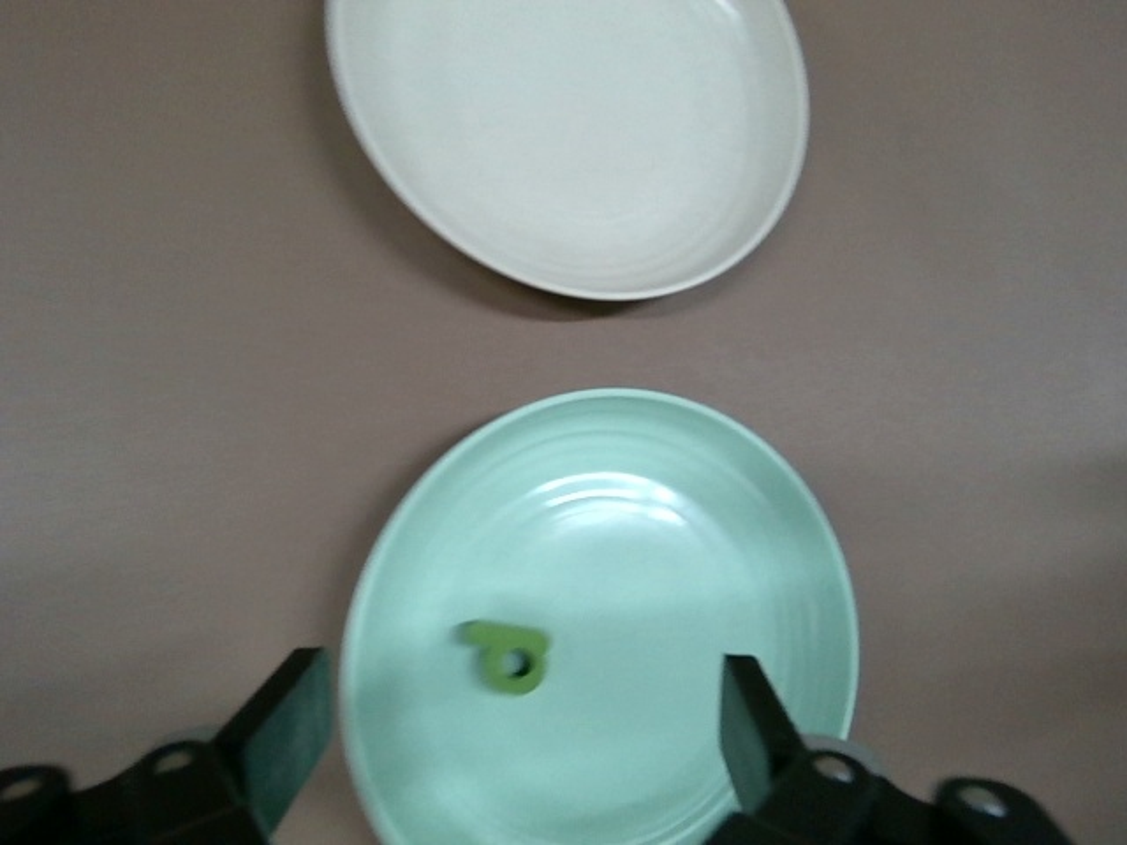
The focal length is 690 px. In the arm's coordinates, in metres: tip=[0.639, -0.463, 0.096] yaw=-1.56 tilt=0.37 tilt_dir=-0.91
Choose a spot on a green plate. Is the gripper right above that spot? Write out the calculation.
Green plate: at (557, 594)
Where the gripper would land: (470, 633)
Offset right in the picture ≈ 0.035 m
Offset up in the picture ≈ 0.013 m
Picture right, in the arm's axes = (cos(yaw), sin(yaw)) = (cos(-1.56), sin(-1.56)) = (0.011, -1.000)
Picture up, in the arm's axes = (-sin(yaw), cos(yaw)) = (1.000, 0.011)
Move = offset right · picture right + offset up · picture up = 0.035 · (0.011, -1.000) + 0.013 · (1.000, 0.011) = (0.013, -0.035) m
Goal = tip + move = (0.639, -0.463) + (0.013, -0.035) = (0.652, -0.498) m
Distance to move = √(0.013² + (-0.035)²) = 0.037 m
Lined up (within 0.02 m)? 0.037 ≥ 0.02, so no
